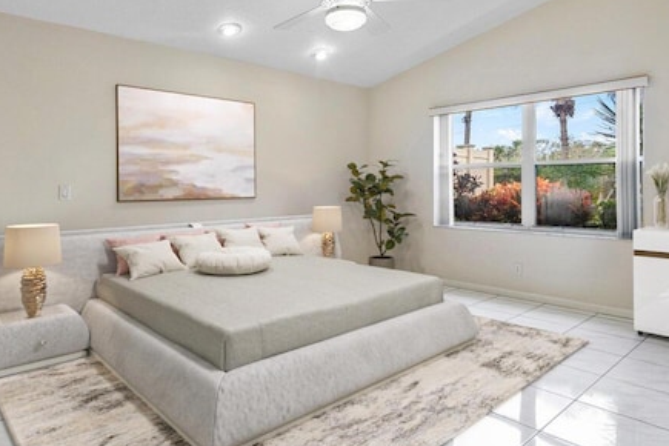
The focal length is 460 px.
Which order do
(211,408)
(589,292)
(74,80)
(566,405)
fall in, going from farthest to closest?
(589,292) > (74,80) > (566,405) > (211,408)

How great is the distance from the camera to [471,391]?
113 inches

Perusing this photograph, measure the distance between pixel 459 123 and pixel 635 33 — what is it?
195cm

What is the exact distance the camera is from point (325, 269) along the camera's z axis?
153 inches

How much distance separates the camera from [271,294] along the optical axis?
3.03 m

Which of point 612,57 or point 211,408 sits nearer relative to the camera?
point 211,408

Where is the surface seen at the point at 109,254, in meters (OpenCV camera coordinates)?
(-1.91, 0.26, 3.83)

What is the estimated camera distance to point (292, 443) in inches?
90.5

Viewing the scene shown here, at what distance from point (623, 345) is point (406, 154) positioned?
317 cm

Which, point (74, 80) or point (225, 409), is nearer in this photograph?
point (225, 409)

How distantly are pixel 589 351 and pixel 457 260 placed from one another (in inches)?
83.8

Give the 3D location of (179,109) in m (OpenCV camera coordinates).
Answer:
(-1.55, -1.13, 4.41)

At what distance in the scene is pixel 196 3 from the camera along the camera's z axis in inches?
144

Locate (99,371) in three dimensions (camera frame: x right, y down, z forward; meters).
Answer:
(-1.60, 1.00, 3.11)

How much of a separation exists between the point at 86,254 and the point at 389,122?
4041 millimetres

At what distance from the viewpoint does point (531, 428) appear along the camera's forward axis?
249cm

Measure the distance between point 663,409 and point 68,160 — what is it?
4510 mm

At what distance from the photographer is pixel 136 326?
300 centimetres

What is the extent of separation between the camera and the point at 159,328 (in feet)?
9.33

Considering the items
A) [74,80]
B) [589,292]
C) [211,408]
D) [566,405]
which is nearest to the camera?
[211,408]

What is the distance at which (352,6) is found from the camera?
267 centimetres

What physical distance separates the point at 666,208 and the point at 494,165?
1.71 meters
